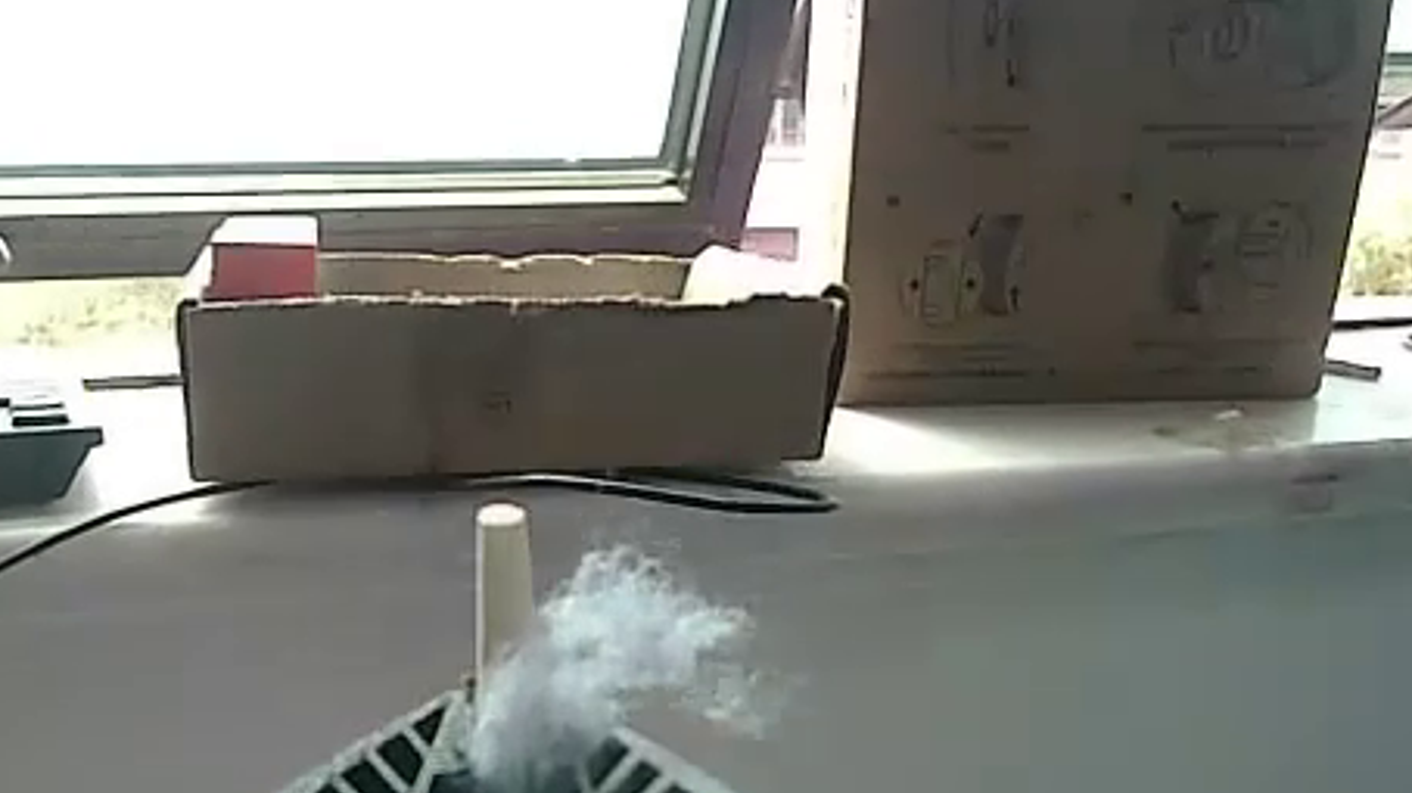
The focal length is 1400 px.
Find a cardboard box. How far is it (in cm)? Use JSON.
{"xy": [1086, 144], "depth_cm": 45.9}
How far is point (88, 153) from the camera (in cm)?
70.5
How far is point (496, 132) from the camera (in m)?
0.744
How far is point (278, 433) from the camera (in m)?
0.370
